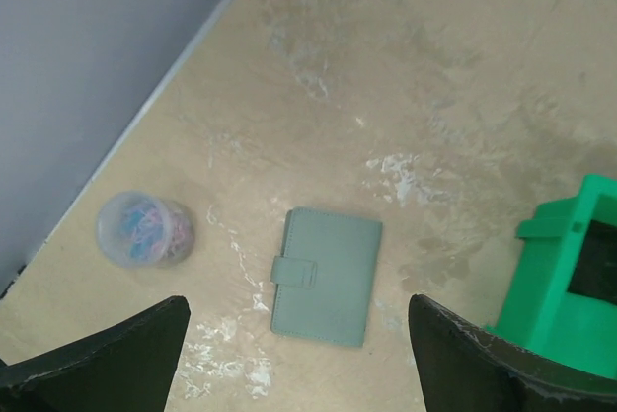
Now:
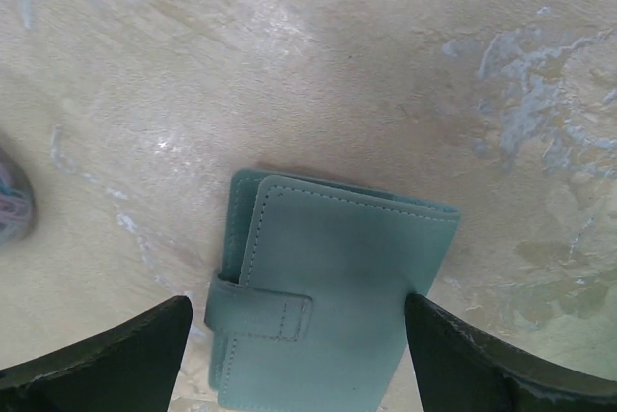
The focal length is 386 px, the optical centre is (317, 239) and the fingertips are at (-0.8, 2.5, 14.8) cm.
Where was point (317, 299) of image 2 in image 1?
[320, 264]
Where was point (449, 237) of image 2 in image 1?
[381, 232]
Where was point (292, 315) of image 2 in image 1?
[308, 272]
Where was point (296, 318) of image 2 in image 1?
[309, 274]
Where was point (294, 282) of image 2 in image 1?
[308, 254]
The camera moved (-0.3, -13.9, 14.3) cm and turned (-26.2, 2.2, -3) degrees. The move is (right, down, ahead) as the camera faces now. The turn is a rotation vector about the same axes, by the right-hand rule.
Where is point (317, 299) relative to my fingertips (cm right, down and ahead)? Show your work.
Match in image 1: (320, 264)
Lens distortion: small
With the camera's turn undone = (320, 264) rotated by (26.2, -2.2, 3) degrees = (308, 79)
Parallax in y = 79 - 299 = -220 px
Pixels from centre = 79 - 239 = -160 px
Depth = (focal length * move down - pixels from centre * move ahead) / parallax = (386 * (-13.9) - (-160) * 14.3) / (-220) = (-5365.4 - (-2288)) / (-220) = -3077.4 / (-220) = 14.0 cm
Right of the camera = (x - centre x) * depth / focal length = (317 - 317) * 14.0 / 386 = 0.0 cm
Down from the camera = (y - centre y) * depth / focal length = (299 - 239) * 14.0 / 386 = 2.2 cm
Offset = (right, down, depth) - fingertips = (0.0, 2.2, 14.0) - (-0.8, 2.5, 14.8) = (0.8, -0.3, -0.8) cm
Between the fingers? yes
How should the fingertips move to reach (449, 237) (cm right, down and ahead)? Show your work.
Match in image 1: (381, 232)
Lens distortion: small
With the camera's turn undone = (381, 232) rotated by (26.2, -2.2, 3) degrees = (378, 45)
Parallax in y = 45 - 237 = -192 px
Pixels from centre = 45 - 239 = -194 px
Depth = (focal length * move down - pixels from centre * move ahead) / parallax = (386 * (-13.9) - (-194) * 14.3) / (-192) = (-5365.4 - (-2774.2)) / (-192) = -2591.2 / (-192) = 13.5 cm
Right of the camera = (x - centre x) * depth / focal length = (449 - 317) * 13.5 / 386 = 4.6 cm
Down from the camera = (y - centre y) * depth / focal length = (237 - 239) * 13.5 / 386 = -0.1 cm
Offset = (right, down, depth) - fingertips = (4.6, -0.1, 13.5) - (-0.8, 2.5, 14.8) = (5.4, -2.6, -1.3) cm
Between the fingers? no
